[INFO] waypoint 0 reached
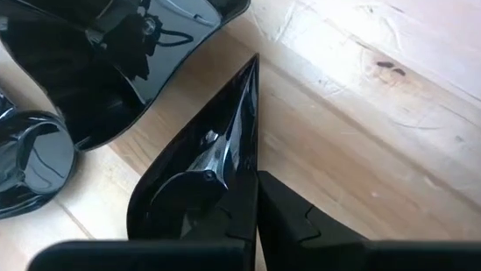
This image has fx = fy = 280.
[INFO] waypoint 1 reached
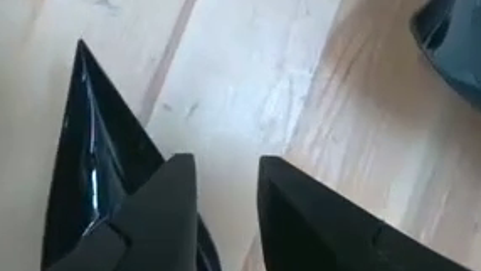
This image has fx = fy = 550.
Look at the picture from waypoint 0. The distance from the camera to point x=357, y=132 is 109 millimeters.
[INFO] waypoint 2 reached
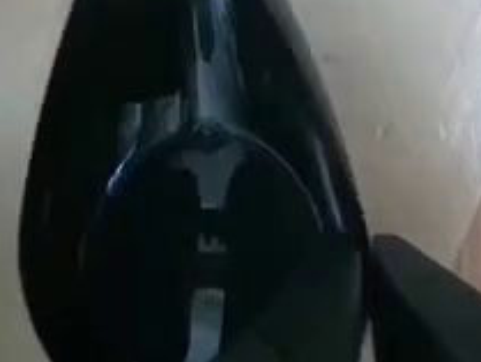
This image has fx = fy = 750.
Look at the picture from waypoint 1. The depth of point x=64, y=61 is 157 millimeters.
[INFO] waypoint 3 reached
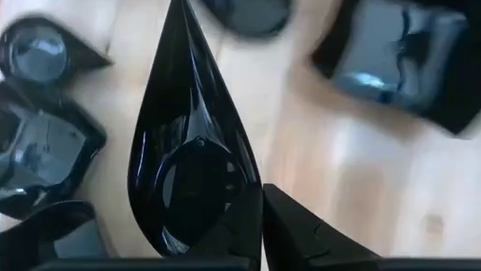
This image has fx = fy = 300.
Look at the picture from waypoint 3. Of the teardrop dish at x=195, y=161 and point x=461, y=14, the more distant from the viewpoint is point x=461, y=14.
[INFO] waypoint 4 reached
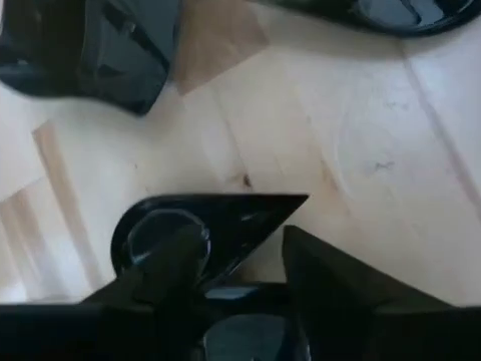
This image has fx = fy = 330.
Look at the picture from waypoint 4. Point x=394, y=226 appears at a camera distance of 131 millimeters.
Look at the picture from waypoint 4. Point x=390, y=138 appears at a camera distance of 130 millimeters.
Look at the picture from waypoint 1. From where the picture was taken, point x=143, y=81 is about 163 millimeters away.
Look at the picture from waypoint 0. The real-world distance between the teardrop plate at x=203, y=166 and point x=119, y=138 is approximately 55 millimeters.
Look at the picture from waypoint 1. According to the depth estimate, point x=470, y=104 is 187 millimeters from the camera.
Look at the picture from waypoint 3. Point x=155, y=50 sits 197 millimeters from the camera.
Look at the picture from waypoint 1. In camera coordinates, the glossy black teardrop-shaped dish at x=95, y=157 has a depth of 140 millimeters.
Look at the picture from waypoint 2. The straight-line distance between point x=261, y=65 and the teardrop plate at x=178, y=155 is 17 millimeters.
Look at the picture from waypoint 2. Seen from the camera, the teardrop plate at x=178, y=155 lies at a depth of 105 millimeters.
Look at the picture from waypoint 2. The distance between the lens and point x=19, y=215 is 120 millimeters.
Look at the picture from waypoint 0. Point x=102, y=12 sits 133 millimeters from the camera.
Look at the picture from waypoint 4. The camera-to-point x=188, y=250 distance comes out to 86 millimeters.
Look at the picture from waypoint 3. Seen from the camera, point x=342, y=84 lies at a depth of 183 millimeters.
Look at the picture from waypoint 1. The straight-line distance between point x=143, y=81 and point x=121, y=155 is 31 millimeters.
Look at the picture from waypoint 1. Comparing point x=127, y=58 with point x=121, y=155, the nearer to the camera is point x=121, y=155.
